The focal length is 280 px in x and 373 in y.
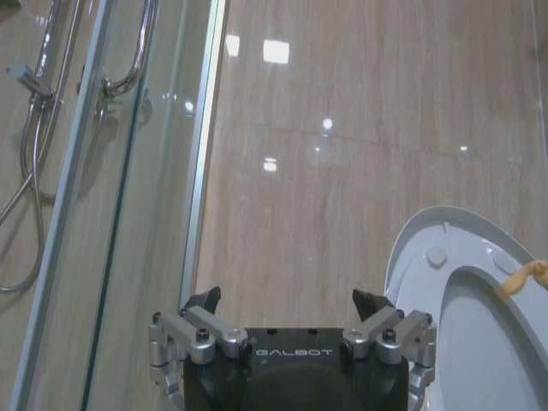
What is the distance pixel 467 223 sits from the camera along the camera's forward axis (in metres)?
0.589
